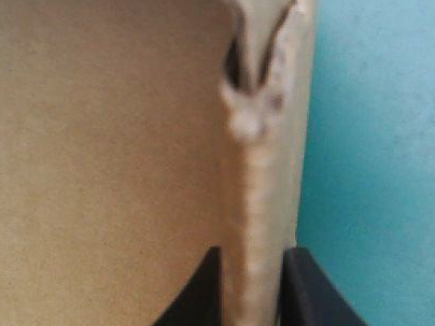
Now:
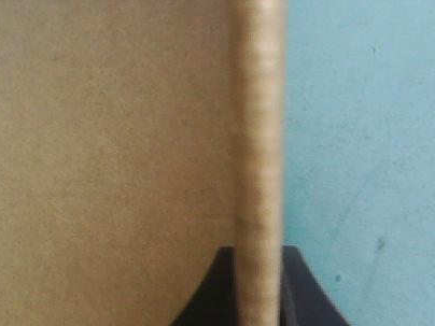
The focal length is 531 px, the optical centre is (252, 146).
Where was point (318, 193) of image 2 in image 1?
[400, 230]
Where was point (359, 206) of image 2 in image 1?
out of view
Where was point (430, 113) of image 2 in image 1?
out of view
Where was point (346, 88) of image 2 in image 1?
out of view
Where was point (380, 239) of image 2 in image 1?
out of view
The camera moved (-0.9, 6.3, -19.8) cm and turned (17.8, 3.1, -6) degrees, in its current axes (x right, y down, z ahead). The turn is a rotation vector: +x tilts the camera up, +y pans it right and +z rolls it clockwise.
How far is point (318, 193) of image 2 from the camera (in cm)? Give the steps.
In image 1: (400, 230)
Lens distortion: small
Without the rotation = (400, 230) rotated by (-17.8, -3.1, 6) degrees = (364, 427)
Shift in y = 427 - 193 = 234 px
Pixels from centre = 427 - 146 = 281 px
Depth = (focal length * move down - pixels from centre * move ahead) / shift = (531 * 6.3 - 281 * (-19.8)) / 234 = (3345.3 - (-5563.8)) / 234 = 8909.1 / 234 = 38.1 cm
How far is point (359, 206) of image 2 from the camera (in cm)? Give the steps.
In image 1: out of view, so can't triangulate
Depth ≈ 37.7 cm
